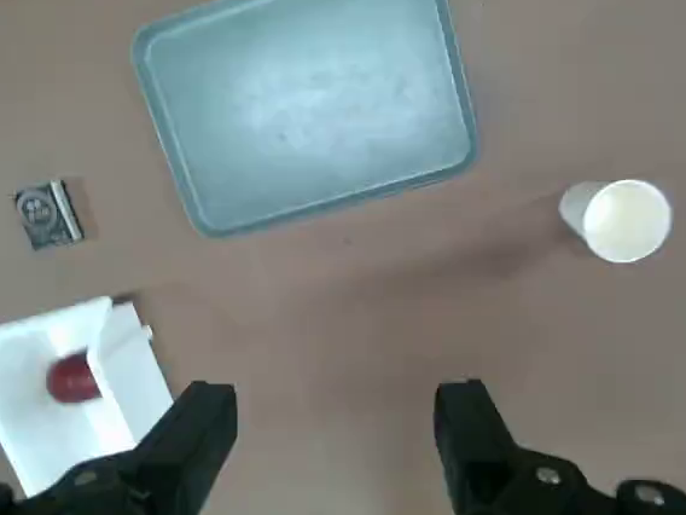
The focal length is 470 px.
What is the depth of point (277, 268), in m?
0.575
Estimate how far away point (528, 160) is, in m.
0.528
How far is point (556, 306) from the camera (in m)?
0.563
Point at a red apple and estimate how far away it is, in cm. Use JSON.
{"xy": [71, 380], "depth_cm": 54.9}
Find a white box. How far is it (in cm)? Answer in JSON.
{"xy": [51, 420], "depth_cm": 58.5}
